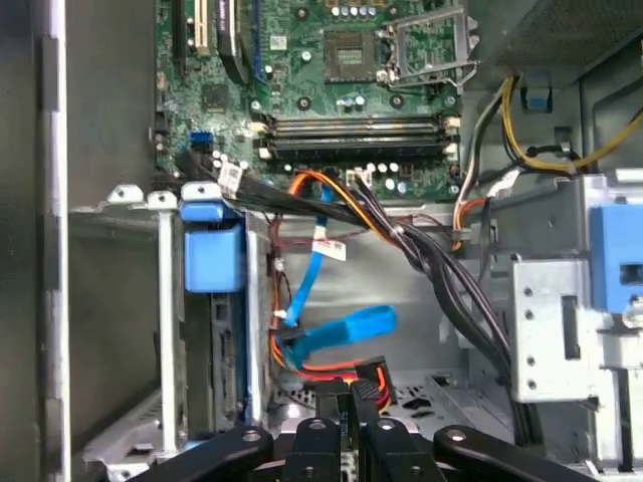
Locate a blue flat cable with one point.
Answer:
[342, 329]

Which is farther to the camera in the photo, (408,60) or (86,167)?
(408,60)

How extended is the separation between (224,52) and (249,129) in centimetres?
7.2

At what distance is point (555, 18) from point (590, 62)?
8.2cm

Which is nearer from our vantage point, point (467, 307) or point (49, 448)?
point (49, 448)

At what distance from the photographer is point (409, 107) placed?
321 mm

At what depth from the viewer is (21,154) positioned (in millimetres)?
161

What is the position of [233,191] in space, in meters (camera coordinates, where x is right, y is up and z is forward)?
(-0.054, 0.035, 0.254)

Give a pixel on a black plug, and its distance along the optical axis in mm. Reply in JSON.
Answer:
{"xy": [369, 370], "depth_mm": 188}

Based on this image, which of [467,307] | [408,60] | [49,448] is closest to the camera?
[49,448]

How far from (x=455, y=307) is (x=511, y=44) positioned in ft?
0.601

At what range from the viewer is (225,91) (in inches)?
12.64

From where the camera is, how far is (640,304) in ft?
0.556

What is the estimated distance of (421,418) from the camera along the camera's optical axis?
0.261m

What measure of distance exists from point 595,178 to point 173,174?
10.90 inches

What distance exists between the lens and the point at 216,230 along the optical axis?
7.13 inches

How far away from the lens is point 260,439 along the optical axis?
0.108 metres

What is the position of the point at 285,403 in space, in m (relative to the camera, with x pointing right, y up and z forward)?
(-0.023, -0.107, 0.269)

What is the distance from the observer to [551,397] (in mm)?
172
